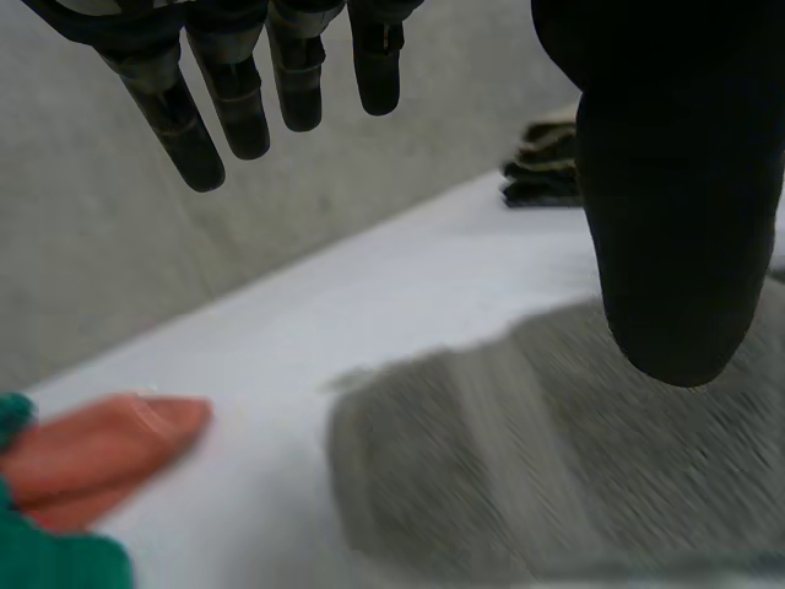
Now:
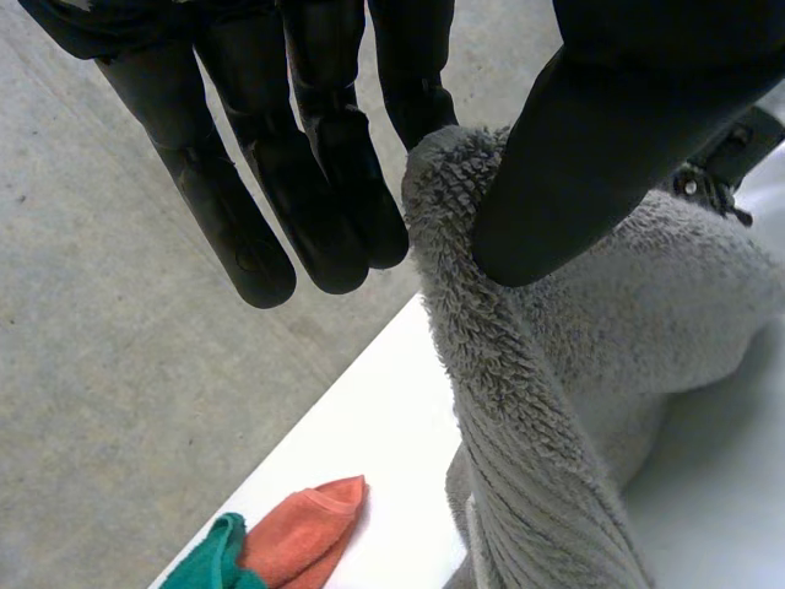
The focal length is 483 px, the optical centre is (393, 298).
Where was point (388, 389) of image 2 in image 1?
[280, 320]
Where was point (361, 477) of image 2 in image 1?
[205, 401]
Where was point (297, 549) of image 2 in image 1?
[84, 462]
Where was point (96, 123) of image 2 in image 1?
out of view
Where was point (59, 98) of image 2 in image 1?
out of view
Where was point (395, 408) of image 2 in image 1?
[281, 341]
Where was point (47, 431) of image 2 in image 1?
out of view
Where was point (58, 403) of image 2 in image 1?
out of view
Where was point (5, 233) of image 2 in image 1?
out of view
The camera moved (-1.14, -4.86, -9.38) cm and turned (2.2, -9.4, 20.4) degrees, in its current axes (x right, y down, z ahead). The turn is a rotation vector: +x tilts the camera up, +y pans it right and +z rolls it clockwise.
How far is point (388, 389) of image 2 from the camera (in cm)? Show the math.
Same point in image 1: (280, 320)
Lens distortion: small
Corrected for the turn = (280, 320) rotated by (-2.2, 9.4, -20.4) degrees = (377, 361)
Parallax in y = 361 - 389 = -28 px
Pixels from centre = 361 - 298 = 63 px
Depth = (focal length * move down - pixels from centre * move ahead) / parallax = (483 * (-4.86) - 63 * (-9.38)) / (-28) = (-2347.38 - (-590.94)) / (-28) = -1756.44 / (-28) = 62.7 cm
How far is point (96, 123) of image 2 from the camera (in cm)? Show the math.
Same point in image 1: out of view, so can't triangulate
Depth ~ 67.4 cm
